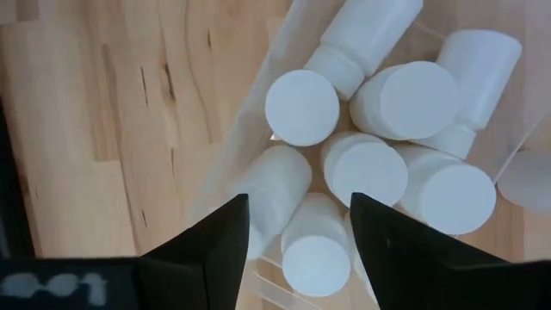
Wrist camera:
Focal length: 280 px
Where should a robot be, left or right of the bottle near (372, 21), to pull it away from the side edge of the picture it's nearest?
left
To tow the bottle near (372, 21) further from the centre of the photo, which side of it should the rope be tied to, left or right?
right
